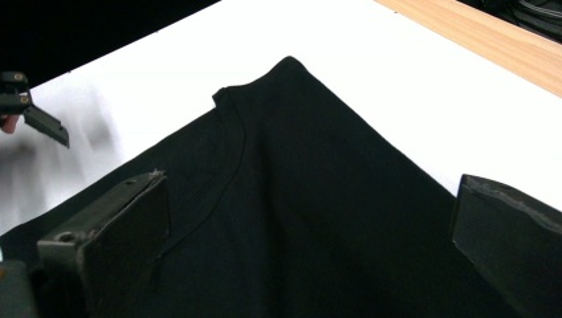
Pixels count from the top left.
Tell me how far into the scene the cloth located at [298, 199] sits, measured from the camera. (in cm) About 22.8 cm from the camera.
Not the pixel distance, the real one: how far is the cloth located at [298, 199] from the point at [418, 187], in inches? I get 3.6 in.
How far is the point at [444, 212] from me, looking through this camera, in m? It's 0.206 m away.
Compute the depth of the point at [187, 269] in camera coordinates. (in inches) Somewhere near 8.4 in.
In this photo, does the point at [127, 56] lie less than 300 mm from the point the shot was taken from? no
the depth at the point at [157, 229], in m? Approximately 0.080 m.
